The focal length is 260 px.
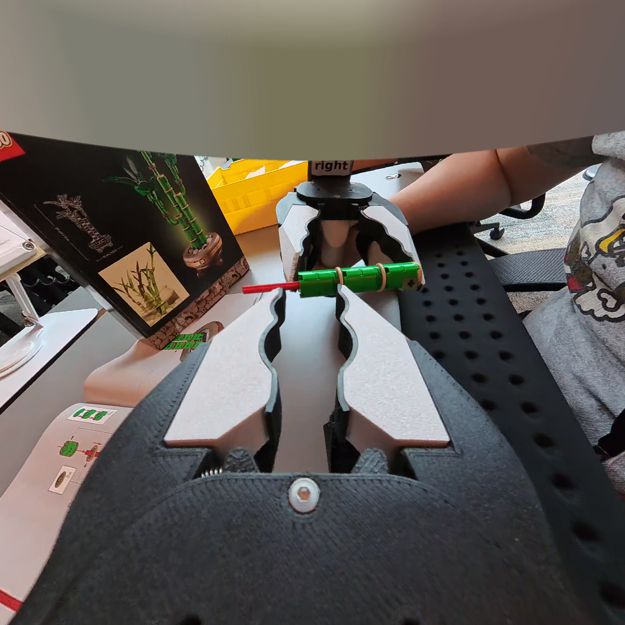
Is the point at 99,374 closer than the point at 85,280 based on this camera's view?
No

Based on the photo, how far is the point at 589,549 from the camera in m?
0.124

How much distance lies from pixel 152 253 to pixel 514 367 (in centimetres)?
38.0

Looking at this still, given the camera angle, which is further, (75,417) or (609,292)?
(75,417)

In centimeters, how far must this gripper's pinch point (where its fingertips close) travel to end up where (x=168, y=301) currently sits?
26.6

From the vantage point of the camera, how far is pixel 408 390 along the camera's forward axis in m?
0.075

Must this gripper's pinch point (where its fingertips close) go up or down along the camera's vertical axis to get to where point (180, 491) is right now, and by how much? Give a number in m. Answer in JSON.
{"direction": "down", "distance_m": 0.049}

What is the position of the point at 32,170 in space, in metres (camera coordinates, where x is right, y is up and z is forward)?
(-0.242, 0.123, 0.226)

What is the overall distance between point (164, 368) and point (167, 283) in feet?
0.353

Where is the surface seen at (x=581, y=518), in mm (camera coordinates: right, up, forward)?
(135, -103, 131)

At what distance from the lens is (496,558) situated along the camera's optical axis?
42 mm

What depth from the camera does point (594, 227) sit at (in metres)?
0.199

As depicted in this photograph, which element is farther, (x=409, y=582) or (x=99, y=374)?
(x=99, y=374)

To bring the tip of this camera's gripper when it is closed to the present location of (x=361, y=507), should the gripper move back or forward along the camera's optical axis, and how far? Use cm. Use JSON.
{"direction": "back", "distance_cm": 10.4}

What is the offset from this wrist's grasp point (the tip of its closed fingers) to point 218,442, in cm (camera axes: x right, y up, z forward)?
(-2.2, -4.6, -8.9)

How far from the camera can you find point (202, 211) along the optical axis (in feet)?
1.177

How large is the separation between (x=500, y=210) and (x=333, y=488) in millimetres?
445

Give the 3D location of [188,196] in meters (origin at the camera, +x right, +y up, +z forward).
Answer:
(-0.161, 0.150, 0.339)

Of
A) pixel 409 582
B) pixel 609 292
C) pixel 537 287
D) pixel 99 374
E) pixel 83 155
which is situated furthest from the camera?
pixel 537 287

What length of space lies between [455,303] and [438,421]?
221 mm

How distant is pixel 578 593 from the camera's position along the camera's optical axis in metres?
0.115

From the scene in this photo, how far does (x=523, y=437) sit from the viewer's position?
0.529ft

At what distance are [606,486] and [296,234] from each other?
0.743 feet

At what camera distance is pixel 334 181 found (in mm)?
264

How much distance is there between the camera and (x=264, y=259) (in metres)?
0.463

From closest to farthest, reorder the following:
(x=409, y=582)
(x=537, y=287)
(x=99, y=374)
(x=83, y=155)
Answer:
(x=409, y=582), (x=83, y=155), (x=99, y=374), (x=537, y=287)

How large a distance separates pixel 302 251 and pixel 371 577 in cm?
15.4
